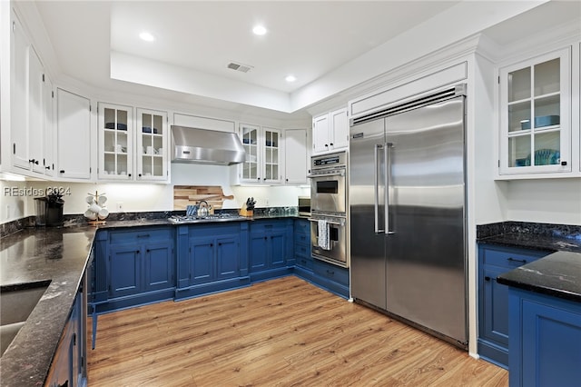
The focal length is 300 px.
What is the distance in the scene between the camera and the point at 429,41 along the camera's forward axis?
256 centimetres

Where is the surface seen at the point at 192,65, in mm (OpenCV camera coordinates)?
(-1154, -1508, 3510)

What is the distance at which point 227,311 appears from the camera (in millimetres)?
3242

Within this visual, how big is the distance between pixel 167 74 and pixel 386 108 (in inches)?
98.6

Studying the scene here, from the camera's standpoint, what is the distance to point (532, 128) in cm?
237

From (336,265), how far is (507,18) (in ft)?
9.52

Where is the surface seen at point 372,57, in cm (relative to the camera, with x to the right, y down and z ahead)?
(86, -142, 310)

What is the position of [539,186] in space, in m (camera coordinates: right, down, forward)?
(2.14, -0.06, 2.55)

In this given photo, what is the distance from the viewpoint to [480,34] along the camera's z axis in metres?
2.26

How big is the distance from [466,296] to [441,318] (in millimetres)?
315

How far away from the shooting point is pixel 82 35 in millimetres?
2258

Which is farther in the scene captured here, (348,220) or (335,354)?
(348,220)

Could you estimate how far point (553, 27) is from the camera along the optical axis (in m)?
2.20

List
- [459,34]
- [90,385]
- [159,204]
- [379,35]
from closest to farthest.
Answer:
[90,385]
[459,34]
[379,35]
[159,204]

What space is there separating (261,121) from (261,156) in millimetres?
563

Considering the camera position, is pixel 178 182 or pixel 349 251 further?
pixel 178 182

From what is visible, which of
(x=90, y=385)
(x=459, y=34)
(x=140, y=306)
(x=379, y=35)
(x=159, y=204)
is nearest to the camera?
(x=90, y=385)

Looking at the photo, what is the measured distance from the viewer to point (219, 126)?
14.0 feet

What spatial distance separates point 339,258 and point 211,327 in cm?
167

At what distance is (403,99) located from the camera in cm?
288

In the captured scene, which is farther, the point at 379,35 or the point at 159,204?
the point at 159,204

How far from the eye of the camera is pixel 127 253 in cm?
330

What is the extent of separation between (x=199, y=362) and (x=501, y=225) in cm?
279
